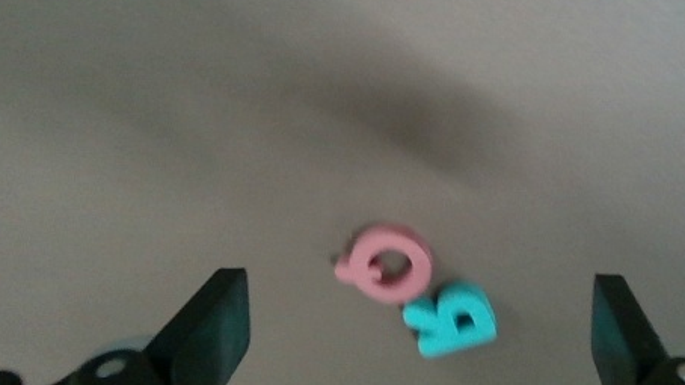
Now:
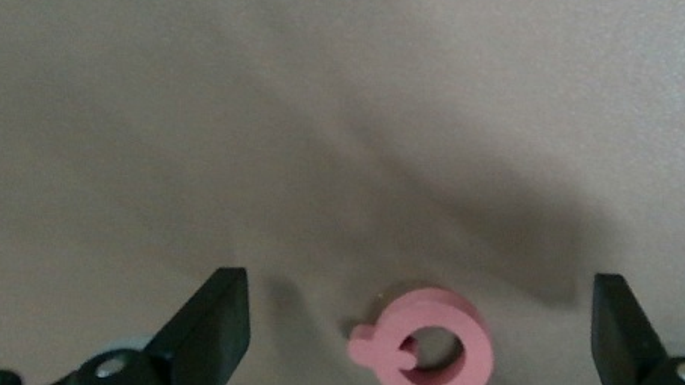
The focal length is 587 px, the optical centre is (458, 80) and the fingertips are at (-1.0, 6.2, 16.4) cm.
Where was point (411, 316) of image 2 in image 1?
[372, 245]
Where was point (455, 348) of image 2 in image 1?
[406, 260]
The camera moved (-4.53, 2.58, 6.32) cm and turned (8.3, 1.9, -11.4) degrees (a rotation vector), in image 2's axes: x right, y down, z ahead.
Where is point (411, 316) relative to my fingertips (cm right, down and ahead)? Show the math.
Same point in image 1: (372, 245)
Lens distortion: small
Without the rotation = (372, 245) rotated by (-8.3, -1.9, 11.4) degrees = (306, 318)
Shift in x = 306 - 411 = -105 px
Pixels from centre = 306 - 458 = -152 px
Depth = (focal length · move right - pixels from centre · move ahead) / shift = (587 · (-4.53) - (-152) · 6.32) / (-105) = (-2659.11 - (-960.64)) / (-105) = -1698.47 / (-105) = 16.2 cm
Right of the camera = (x - centre x) · depth / focal length = (411 - 458) · 16.2 / 587 = -1.3 cm
Down from the camera = (y - centre y) · depth / focal length = (316 - 80) · 16.2 / 587 = 6.5 cm
Offset = (right, down, depth) - fingertips = (-1.3, 6.5, 16.2) - (-1.0, 6.2, 16.4) = (-0.3, 0.3, -0.2) cm
Between the fingers? yes
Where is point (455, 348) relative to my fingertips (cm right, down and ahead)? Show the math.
Same point in image 1: (406, 260)
Lens distortion: small
Without the rotation = (406, 260) rotated by (-8.3, -1.9, 11.4) degrees = (337, 342)
Shift in x = 337 - 455 = -118 px
Pixels from centre = 337 - 458 = -121 px
Depth = (focal length · move right - pixels from centre · move ahead) / shift = (587 · (-4.53) - (-121) · 6.32) / (-118) = (-2659.11 - (-764.72)) / (-118) = -1894.39 / (-118) = 16.1 cm
Right of the camera = (x - centre x) · depth / focal length = (455 - 458) · 16.1 / 587 = -0.1 cm
Down from the camera = (y - centre y) · depth / focal length = (348 - 80) · 16.1 / 587 = 7.4 cm
Offset = (right, down, depth) - fingertips = (-0.1, 7.4, 16.1) - (-1.0, 6.2, 16.4) = (0.9, 1.2, -0.3) cm
Between the fingers? maybe
